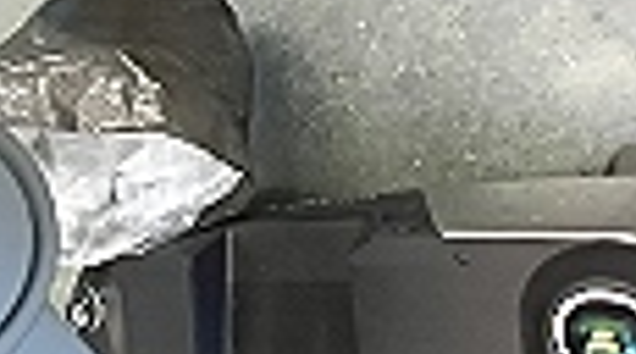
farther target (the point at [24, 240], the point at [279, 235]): the point at [279, 235]
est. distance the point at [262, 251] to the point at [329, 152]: 24 centimetres
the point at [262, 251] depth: 50 centimetres
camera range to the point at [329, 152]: 70 centimetres
